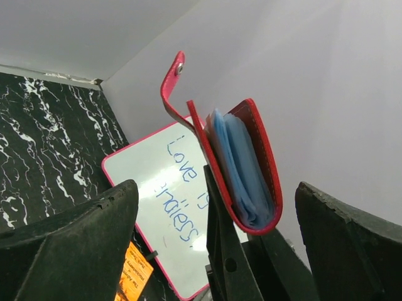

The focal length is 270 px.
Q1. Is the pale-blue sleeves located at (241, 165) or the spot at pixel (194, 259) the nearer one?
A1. the pale-blue sleeves located at (241, 165)

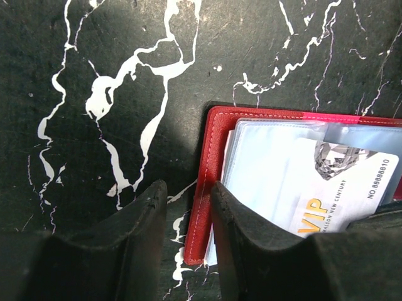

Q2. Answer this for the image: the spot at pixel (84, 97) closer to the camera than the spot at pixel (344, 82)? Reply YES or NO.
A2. YES

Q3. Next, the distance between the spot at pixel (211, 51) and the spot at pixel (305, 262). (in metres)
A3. 0.112 m

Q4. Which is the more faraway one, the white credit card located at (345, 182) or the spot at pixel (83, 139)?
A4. the white credit card located at (345, 182)

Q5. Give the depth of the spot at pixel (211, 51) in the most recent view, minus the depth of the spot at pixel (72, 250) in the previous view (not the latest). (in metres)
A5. 0.044 m

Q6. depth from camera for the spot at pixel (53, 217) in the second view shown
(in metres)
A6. 0.136 m

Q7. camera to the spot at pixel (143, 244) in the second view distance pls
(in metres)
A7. 0.081 m

